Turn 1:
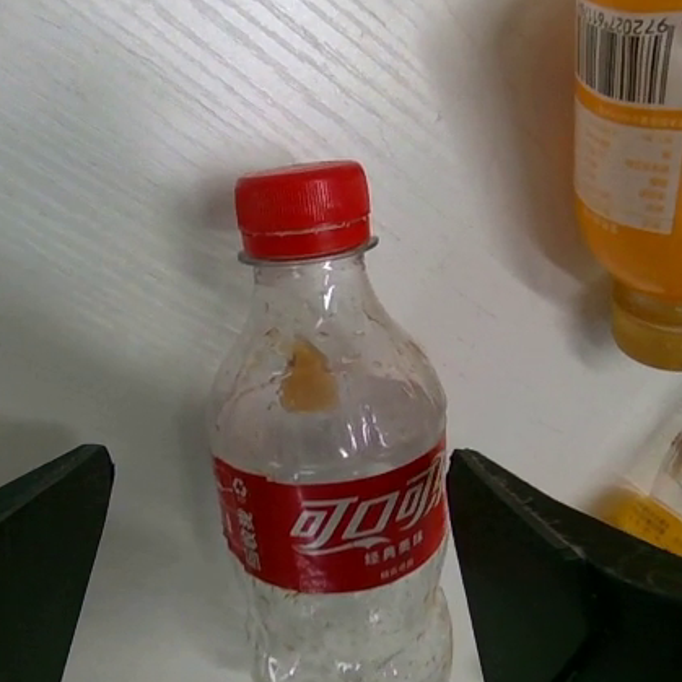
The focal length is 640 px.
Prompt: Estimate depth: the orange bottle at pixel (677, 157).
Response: 14.2 cm

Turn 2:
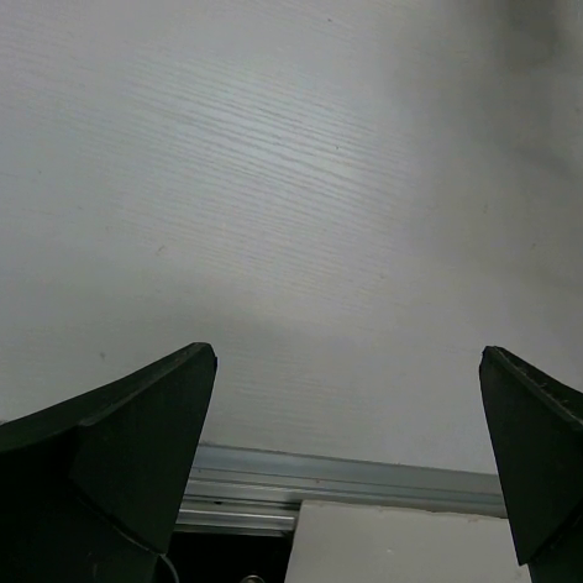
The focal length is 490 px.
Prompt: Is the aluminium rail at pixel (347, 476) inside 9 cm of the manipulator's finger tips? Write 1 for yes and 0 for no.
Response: 0

